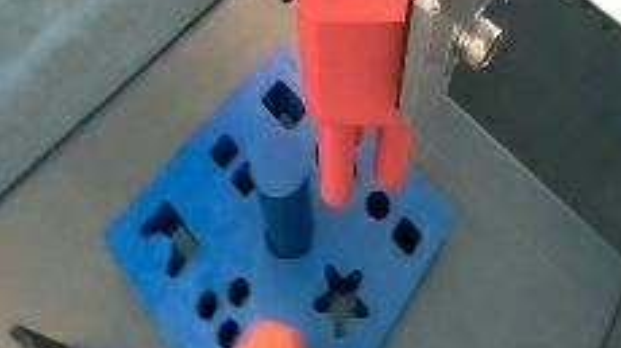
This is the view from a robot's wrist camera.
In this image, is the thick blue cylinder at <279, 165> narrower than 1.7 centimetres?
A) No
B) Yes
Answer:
A
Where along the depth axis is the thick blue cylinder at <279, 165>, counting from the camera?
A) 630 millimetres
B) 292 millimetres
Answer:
B
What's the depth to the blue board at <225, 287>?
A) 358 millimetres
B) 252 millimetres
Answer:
A
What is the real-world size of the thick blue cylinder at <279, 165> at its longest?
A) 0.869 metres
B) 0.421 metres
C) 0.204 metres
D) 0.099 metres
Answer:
D
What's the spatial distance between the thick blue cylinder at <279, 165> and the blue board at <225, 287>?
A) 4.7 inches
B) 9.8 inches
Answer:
A
